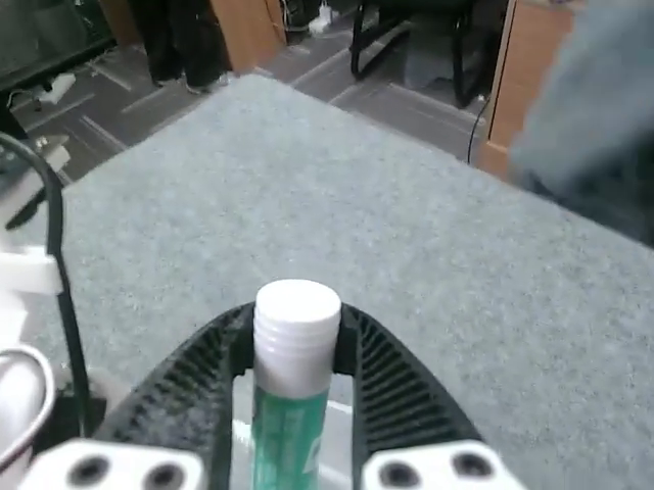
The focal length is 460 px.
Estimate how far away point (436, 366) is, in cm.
36.3
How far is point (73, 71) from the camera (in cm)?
198.9
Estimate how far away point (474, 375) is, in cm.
35.6
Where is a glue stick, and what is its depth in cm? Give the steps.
Pixel: (298, 410)
Edges: (256, 383), (328, 387)
Size in the image = sqrt((328 - 256)^2 + (387 - 383)^2) = 72 px
Actual size: about 2.0 cm
Depth = focal length * actual size / size in the image = 460 * 2.0 / 72 = 12.8 cm
